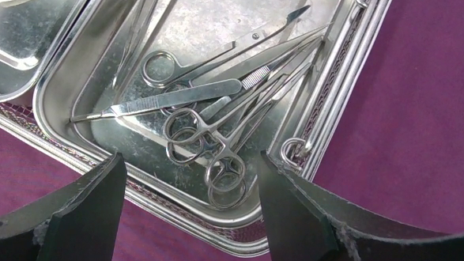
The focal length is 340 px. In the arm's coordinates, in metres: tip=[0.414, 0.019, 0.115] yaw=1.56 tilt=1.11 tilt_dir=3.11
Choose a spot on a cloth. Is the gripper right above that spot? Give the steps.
Cloth: pixel (427, 159)
Going straight down, the gripper lands at: (188, 176)
Offset right in the picture ≈ 0.177 m
Offset up in the picture ≈ 0.012 m
Picture right, in the arm's axes = (cos(yaw), sin(yaw)) = (cos(1.56), sin(1.56)) = (0.011, 1.000)
Picture up, in the arm's axes = (-sin(yaw), cos(yaw)) = (-1.000, 0.011)
Move = offset right * picture right + offset up * picture up = 0.177 * (0.011, 1.000) + 0.012 * (-1.000, 0.011) = (-0.010, 0.177) m
New position = tip + move = (0.414, 0.019) + (-0.010, 0.177) = (0.404, 0.196) m
Distance to move = sqrt((-0.010)^2 + 0.177^2) = 0.177 m
Lined up (within 0.02 m)? 0.177 >= 0.02, so no
